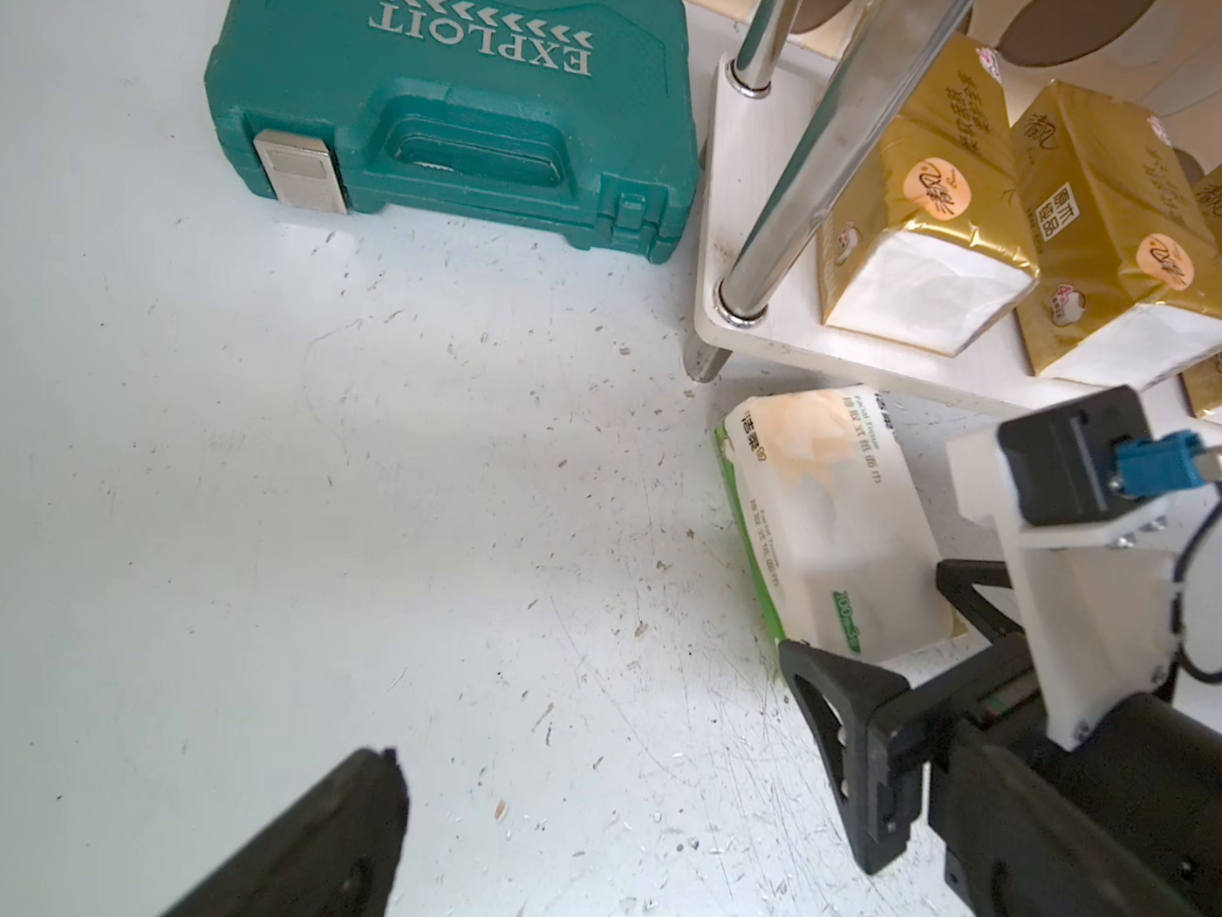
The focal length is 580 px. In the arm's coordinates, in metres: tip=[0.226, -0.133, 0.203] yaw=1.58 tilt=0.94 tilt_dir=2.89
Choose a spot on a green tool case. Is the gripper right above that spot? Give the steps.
Green tool case: pixel (460, 70)
Going straight down, the gripper lands at: (537, 748)
Error right in the picture ≈ -0.078 m
Error up in the picture ≈ 0.309 m
Picture right, in the arm's axes = (cos(yaw), sin(yaw)) = (cos(1.58), sin(1.58)) = (-0.009, 1.000)
Picture up, in the arm's axes = (-sin(yaw), cos(yaw)) = (-1.000, -0.009)
Move = error right × picture right + error up × picture up = -0.078 × (-0.009, 1.000) + 0.309 × (-1.000, -0.009) = (-0.308, -0.081) m
New position = tip + move = (0.226, -0.133) + (-0.308, -0.081) = (-0.082, -0.214) m
Distance to move = √((-0.308)² + (-0.081)²) = 0.318 m
Lined up (within 0.02 m)? 0.318 ≥ 0.02, so no
